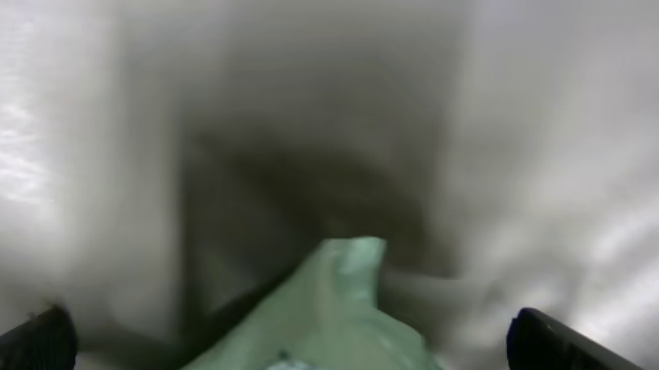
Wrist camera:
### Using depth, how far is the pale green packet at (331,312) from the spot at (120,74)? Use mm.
around 57 mm

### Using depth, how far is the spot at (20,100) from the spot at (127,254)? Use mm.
around 36 mm

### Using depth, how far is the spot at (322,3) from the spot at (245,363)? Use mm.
around 64 mm

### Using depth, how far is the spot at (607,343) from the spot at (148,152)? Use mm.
around 121 mm

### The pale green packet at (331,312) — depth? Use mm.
around 78 mm

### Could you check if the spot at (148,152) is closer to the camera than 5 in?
yes

